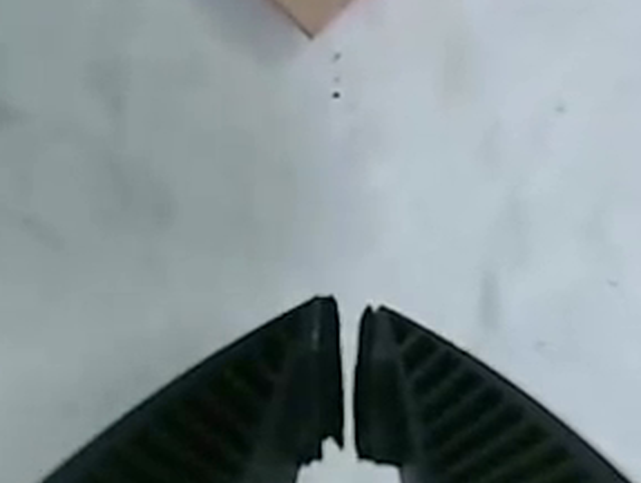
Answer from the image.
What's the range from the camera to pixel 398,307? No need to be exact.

The camera is 15 cm from pixel 398,307.

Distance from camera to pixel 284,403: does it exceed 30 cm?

No

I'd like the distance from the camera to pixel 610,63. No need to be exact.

About 14 cm.

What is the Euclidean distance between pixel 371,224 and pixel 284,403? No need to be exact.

The distance is about 4 cm.

